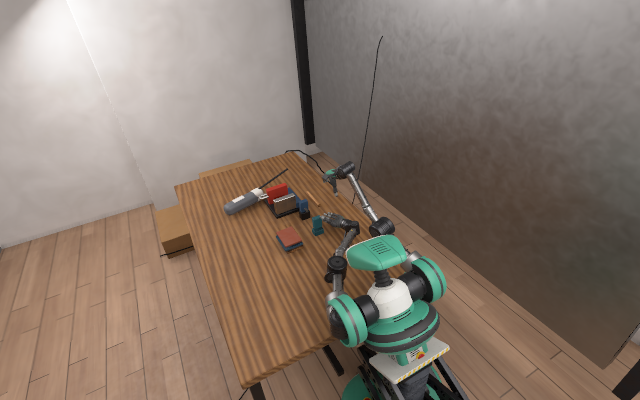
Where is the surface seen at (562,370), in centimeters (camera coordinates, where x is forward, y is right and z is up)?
(197.3, 141.9, -99.8)

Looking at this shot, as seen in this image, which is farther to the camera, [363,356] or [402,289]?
[363,356]

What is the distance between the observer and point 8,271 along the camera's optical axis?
297.4 cm

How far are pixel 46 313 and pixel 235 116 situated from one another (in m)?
2.27

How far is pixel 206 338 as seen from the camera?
229.9 centimetres

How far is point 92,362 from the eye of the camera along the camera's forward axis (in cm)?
220.9

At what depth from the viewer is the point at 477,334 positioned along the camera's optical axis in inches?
86.34

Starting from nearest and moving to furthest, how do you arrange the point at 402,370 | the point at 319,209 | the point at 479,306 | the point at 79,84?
the point at 402,370 < the point at 319,209 < the point at 479,306 < the point at 79,84

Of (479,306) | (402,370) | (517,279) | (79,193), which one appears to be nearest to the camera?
(402,370)

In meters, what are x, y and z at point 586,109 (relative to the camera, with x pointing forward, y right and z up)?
(1.290, 1.020, 0.346)

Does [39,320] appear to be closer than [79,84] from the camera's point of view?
Yes

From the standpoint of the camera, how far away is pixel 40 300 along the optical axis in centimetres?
267.5

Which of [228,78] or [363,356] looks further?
[228,78]

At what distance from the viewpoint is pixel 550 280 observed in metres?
1.66

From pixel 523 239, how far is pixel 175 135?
2.96 metres

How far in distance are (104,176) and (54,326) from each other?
147.8 centimetres

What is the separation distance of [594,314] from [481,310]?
0.86m

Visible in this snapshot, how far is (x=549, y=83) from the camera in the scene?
1.38 metres

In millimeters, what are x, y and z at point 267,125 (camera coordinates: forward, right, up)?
(3621, -564, 800)

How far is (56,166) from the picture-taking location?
3120 mm

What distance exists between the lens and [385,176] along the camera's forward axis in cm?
267.3

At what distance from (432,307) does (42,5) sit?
342.5cm

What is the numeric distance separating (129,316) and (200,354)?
2.311 ft
